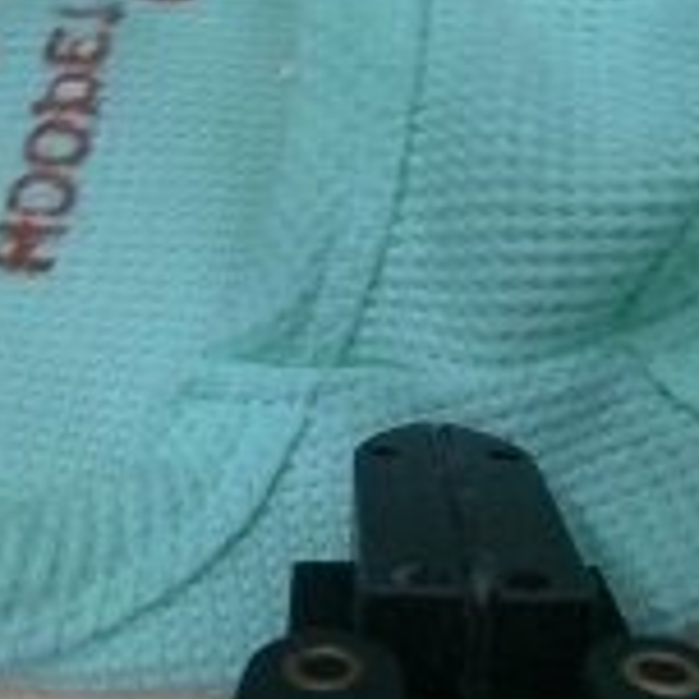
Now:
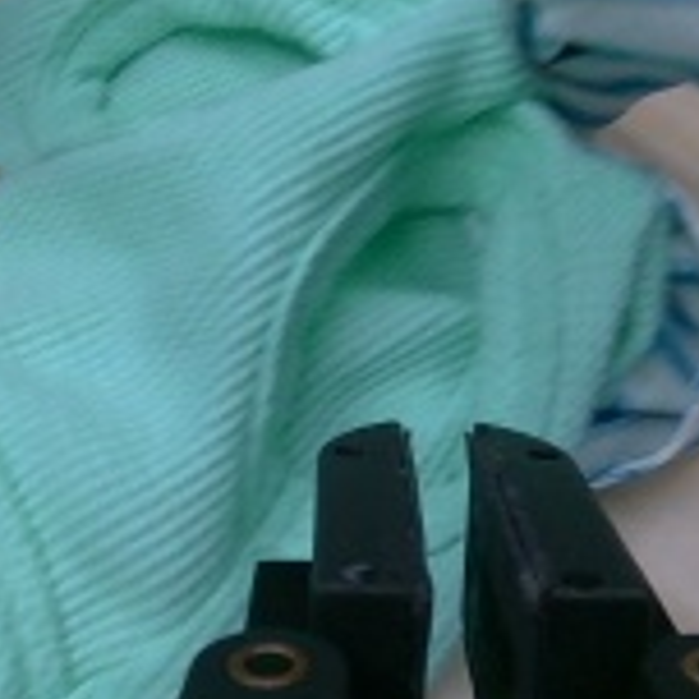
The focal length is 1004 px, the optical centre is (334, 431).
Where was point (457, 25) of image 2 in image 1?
out of view
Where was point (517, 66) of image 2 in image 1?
out of view
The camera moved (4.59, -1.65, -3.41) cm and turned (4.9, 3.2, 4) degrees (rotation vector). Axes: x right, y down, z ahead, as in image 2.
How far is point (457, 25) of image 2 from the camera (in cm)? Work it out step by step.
Same point in image 1: out of view, so can't triangulate
Estimated depth ≈ 14.4 cm
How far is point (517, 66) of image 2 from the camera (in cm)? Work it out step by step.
Same point in image 1: out of view, so can't triangulate
Estimated depth ≈ 15.1 cm
